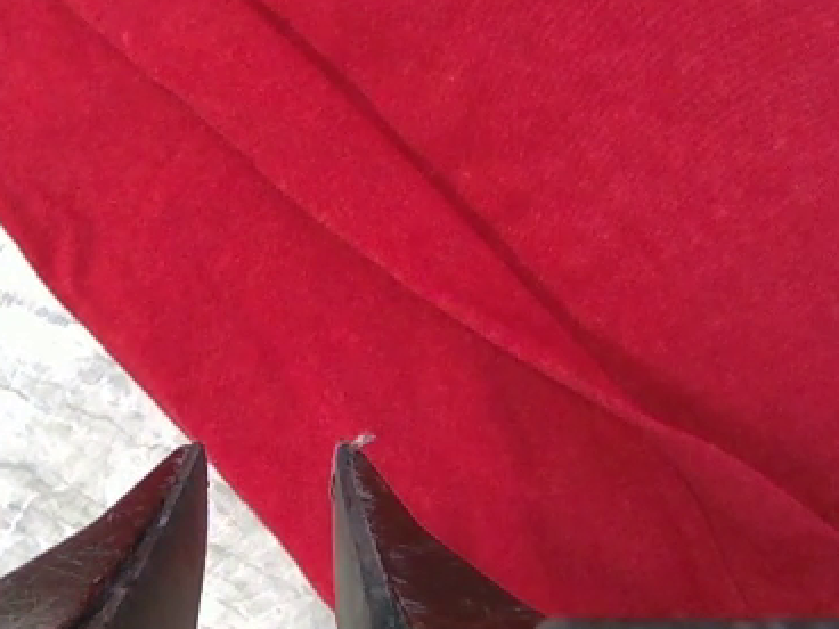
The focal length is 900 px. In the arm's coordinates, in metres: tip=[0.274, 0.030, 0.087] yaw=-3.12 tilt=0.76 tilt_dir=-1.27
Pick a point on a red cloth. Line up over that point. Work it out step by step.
Red cloth: pixel (557, 156)
Going straight down, the gripper lands at: (361, 388)
Error right in the image ≈ 0.044 m
Error up in the image ≈ 0.056 m
Image right, in the arm's axes = (cos(yaw), sin(yaw)) = (cos(-3.12), sin(-3.12)) = (-1.000, -0.022)
Image up, in the arm's axes = (-sin(yaw), cos(yaw)) = (0.022, -1.000)
Move = error right · image right + error up · image up = 0.044 · (-1.000, -0.022) + 0.056 · (0.022, -1.000) = (-0.043, -0.057) m
New position = tip + move = (0.274, 0.030) + (-0.043, -0.057) = (0.231, -0.027) m
Distance to move = √((-0.043)² + (-0.057)²) = 0.071 m
Lined up already (within 0.02 m)? 0.071 ≥ 0.02, so no
